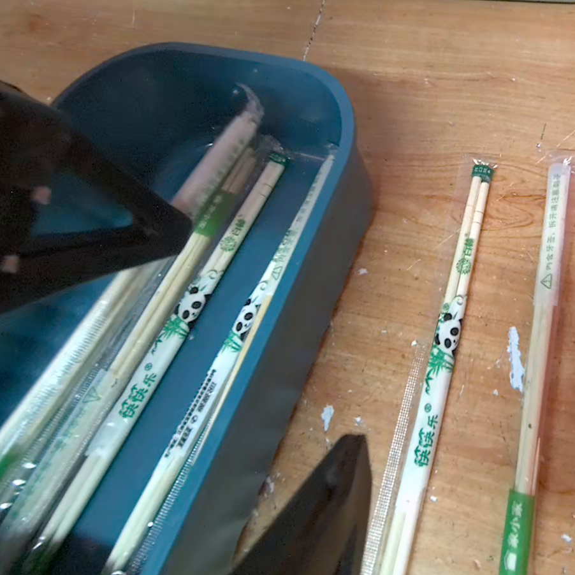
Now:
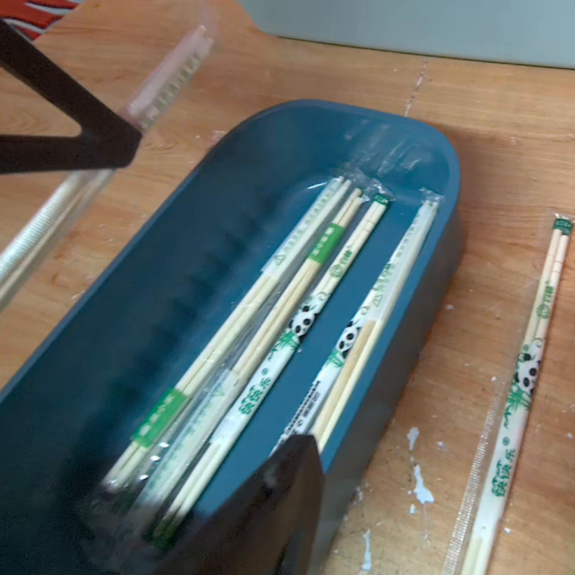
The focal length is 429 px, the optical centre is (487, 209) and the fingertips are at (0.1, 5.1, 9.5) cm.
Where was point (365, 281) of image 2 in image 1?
[263, 252]
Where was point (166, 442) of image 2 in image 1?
[31, 462]
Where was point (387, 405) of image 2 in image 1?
[293, 387]
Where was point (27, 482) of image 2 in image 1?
out of view
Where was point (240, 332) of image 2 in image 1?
[115, 325]
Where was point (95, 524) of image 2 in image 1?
out of view
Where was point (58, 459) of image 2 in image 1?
out of view
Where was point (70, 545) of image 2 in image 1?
out of view
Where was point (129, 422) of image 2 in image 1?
out of view
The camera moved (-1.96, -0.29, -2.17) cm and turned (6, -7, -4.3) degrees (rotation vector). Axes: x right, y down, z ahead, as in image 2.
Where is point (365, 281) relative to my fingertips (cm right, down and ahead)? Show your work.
In image 1: (263, 252)
Lens distortion: small
With the camera's turn undone = (263, 252) rotated by (-6, 7, 4.3) degrees = (319, 280)
Shift in x = 319 - 365 = -46 px
Pixels from centre = 319 - 487 = -168 px
Depth = (focal length × move right - pixels from centre × move ahead) / shift = (429 × (-1.96) - (-168) × (-2.17)) / (-46) = (-840.84 - 364.56) / (-46) = -1205.4 / (-46) = 26.2 cm
Right of the camera ≈ -7.5 cm
Down from the camera ≈ 4.1 cm
Offset = (right, down, depth) - fingertips = (-7.5, 4.1, 26.2) - (0.1, 5.1, 9.5) = (-7.6, -1.0, 16.7) cm
Between the fingers? no
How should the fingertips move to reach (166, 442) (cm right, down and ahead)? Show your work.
In image 1: (31, 462)
Lens distortion: small
With the camera's turn undone = (31, 462) rotated by (-6, 7, 4.3) degrees = (90, 460)
Shift in x = 90 - 166 = -76 px
Pixels from centre = 90 - 487 = -397 px
Depth = (focal length × move right - pixels from centre × move ahead) / shift = (429 × (-1.96) - (-397) × (-2.17)) / (-76) = (-840.84 - 861.49) / (-76) = -1702.33 / (-76) = 22.4 cm
Right of the camera ≈ -16.8 cm
Down from the camera ≈ 11.4 cm
Offset = (right, down, depth) - fingertips = (-16.8, 11.4, 22.4) - (0.1, 5.1, 9.5) = (-16.9, 6.3, 12.9) cm
Between the fingers? no
